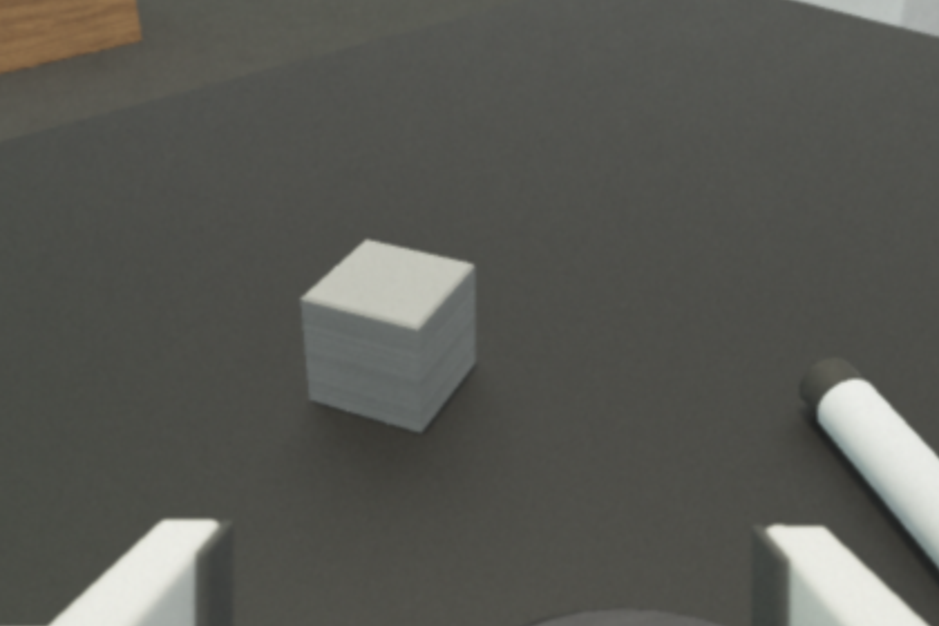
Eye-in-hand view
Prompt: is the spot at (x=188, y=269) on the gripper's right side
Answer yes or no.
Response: no

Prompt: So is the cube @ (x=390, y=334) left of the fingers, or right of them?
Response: left

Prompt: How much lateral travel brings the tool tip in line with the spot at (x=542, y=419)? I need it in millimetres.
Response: 13 millimetres to the right

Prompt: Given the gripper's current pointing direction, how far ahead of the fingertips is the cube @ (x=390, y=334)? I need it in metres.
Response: roughly 0.125 metres

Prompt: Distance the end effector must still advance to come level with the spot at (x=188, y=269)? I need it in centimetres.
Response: roughly 21.0 centimetres

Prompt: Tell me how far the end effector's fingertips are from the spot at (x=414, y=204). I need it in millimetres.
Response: roughly 261 millimetres

